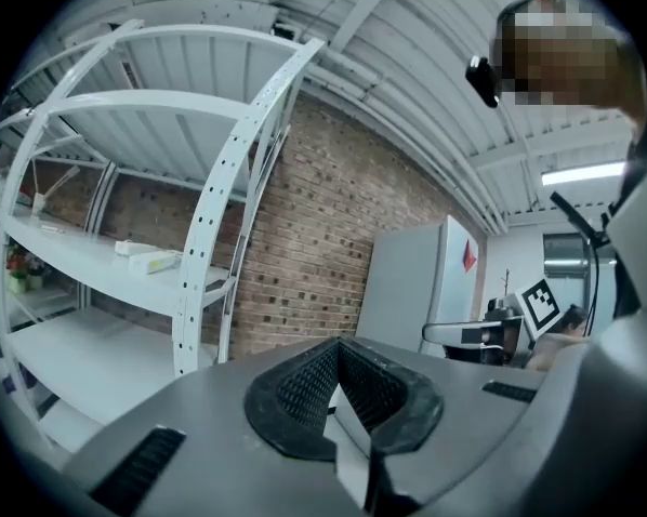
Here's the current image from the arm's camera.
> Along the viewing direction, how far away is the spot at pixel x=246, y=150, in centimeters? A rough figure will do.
28 centimeters
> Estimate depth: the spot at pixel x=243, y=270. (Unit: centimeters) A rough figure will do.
89 centimeters
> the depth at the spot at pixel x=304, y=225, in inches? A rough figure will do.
40 inches
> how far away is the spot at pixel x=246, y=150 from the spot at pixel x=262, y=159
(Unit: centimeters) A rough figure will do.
32 centimeters
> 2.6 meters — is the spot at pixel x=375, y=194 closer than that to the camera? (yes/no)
yes
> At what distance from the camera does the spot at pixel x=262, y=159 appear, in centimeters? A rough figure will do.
55 centimeters
